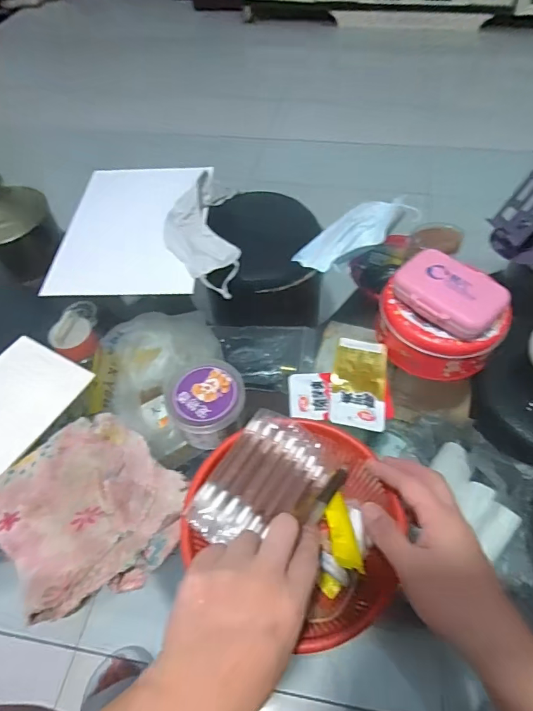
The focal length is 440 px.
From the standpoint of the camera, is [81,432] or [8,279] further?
[8,279]

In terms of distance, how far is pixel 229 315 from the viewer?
93.2cm

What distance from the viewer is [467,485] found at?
0.568m

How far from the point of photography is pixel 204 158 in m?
1.621

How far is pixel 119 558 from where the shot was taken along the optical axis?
1.244ft

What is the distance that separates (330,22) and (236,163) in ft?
4.103

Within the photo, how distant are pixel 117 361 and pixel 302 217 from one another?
0.476m

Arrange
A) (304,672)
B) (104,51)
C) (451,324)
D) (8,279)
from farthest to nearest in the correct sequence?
(104,51) > (8,279) > (304,672) > (451,324)

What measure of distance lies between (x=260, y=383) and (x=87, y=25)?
1.612m

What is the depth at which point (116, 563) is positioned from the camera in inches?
14.82

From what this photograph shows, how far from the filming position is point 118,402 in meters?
0.569

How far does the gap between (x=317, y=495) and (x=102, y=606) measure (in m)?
0.623

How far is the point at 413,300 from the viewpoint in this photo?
0.453 metres

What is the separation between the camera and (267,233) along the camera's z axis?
0.876m

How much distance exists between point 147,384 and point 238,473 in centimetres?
27.7

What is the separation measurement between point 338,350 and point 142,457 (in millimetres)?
240

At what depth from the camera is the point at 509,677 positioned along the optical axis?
0.250 metres

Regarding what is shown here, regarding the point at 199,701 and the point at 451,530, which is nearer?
the point at 199,701

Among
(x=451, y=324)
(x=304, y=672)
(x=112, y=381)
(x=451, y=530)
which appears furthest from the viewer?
(x=304, y=672)

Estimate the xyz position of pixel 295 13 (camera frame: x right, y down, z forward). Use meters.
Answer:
(0.150, -1.737, 2.245)

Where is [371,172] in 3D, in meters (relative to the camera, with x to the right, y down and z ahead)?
(0.381, -0.660, 1.595)

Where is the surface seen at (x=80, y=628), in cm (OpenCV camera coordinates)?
(-31.4, 46.1, 74.7)

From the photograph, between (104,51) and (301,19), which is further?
(301,19)
